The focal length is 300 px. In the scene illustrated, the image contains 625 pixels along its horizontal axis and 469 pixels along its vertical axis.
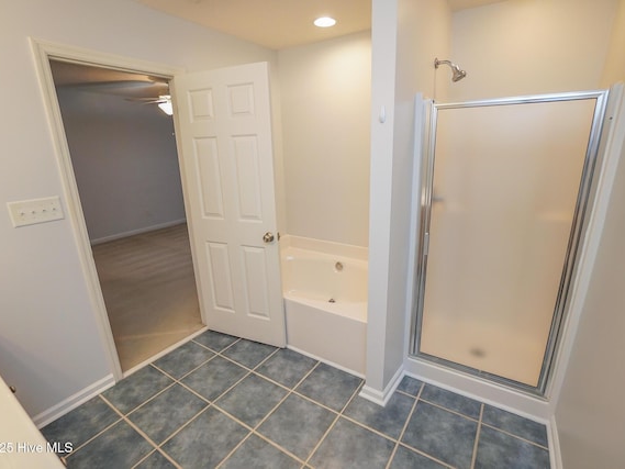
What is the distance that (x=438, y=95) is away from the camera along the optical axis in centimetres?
197

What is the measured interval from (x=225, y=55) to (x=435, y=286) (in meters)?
2.29

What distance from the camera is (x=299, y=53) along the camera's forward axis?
266 centimetres

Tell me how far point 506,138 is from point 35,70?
2372 mm

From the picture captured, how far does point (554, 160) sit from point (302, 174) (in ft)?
6.37

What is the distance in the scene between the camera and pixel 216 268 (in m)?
2.36

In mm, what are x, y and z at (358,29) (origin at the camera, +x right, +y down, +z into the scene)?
(352, -1544, 2275)

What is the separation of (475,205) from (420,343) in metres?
0.93

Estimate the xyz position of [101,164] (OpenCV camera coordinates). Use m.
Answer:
(-3.39, -1.13, 5.05)

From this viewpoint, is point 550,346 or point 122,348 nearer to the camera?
point 550,346

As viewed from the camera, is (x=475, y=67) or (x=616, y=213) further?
(x=475, y=67)

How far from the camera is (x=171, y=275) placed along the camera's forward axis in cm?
374

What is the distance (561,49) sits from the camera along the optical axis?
1.81 metres

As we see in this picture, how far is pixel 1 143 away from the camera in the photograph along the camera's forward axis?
1.46 metres

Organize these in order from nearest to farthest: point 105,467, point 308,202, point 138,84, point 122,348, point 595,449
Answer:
point 595,449 → point 105,467 → point 122,348 → point 308,202 → point 138,84

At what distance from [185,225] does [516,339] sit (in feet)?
19.2

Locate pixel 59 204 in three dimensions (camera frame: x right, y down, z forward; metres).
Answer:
(-1.34, -0.16, 1.67)

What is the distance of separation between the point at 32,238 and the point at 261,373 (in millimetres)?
1480

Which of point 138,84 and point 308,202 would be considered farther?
point 138,84

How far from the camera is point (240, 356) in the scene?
2221mm

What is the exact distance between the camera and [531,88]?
1.95 meters

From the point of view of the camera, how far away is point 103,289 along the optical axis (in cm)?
345

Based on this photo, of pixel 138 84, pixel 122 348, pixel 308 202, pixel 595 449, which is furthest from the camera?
pixel 138 84
